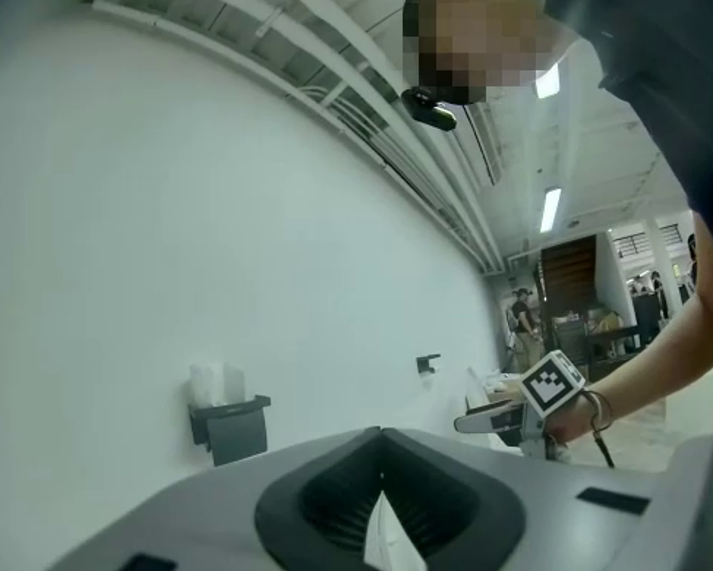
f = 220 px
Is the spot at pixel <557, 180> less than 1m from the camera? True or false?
False.
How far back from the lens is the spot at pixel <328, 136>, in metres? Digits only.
1.369
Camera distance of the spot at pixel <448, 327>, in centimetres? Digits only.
192.4
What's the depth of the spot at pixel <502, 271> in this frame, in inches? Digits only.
189.8
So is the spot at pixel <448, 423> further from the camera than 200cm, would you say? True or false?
False.
